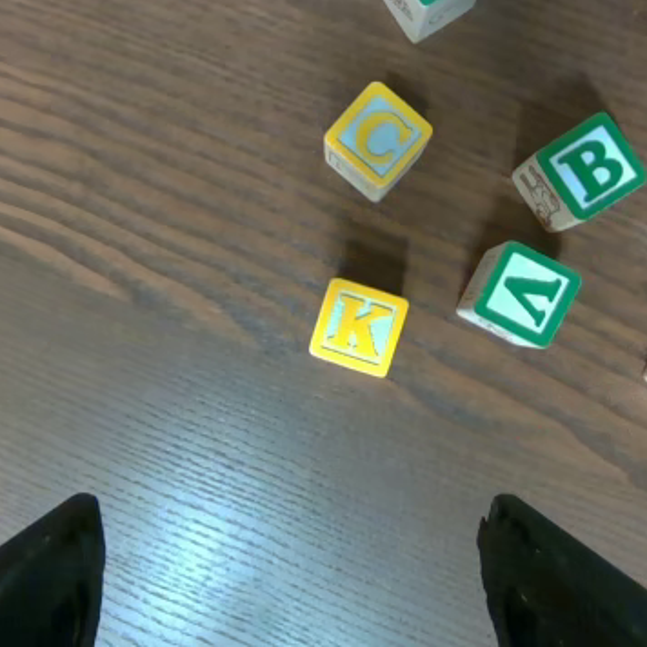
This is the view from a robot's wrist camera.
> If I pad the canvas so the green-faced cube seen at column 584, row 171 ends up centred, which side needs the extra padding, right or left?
right
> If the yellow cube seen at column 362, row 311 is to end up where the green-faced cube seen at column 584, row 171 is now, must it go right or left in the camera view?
right
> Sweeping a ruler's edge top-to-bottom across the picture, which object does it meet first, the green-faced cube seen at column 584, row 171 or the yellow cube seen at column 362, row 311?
the green-faced cube
